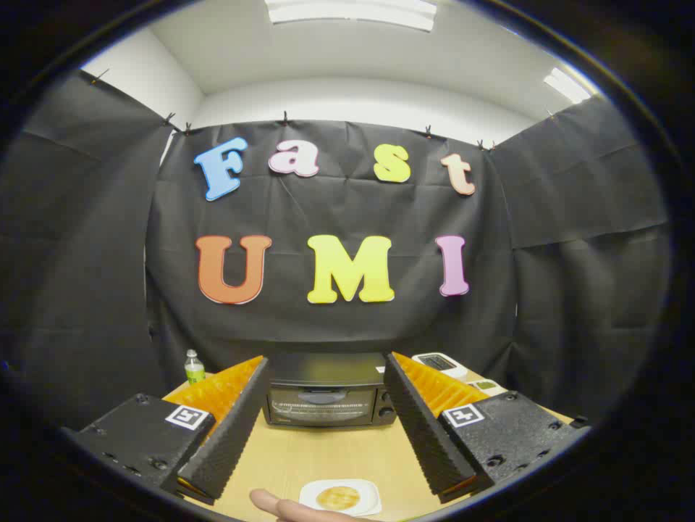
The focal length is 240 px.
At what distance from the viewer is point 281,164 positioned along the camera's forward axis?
3.314 ft

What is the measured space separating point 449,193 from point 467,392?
122.1 centimetres

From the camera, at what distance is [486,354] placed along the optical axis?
3.154ft

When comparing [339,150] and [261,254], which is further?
[339,150]

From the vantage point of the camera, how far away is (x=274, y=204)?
0.959 meters

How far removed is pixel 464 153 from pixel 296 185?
105.5 cm

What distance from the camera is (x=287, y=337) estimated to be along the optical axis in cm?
82.8

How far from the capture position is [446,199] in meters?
1.098

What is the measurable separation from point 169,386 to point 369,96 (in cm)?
224.6

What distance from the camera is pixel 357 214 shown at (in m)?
1.024

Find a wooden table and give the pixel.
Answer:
(329, 452)

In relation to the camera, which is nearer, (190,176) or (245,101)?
(190,176)

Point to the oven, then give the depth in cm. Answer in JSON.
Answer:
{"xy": [327, 396], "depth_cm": 43.4}

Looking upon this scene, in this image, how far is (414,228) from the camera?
1041mm

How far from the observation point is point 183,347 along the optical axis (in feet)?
2.479

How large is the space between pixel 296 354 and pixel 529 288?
44.57 inches

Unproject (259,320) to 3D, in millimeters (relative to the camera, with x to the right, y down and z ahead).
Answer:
(-331, 259, 829)

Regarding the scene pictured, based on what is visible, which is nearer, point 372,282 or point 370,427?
point 370,427

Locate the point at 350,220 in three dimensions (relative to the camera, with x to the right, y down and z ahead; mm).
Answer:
(13, -203, 1013)
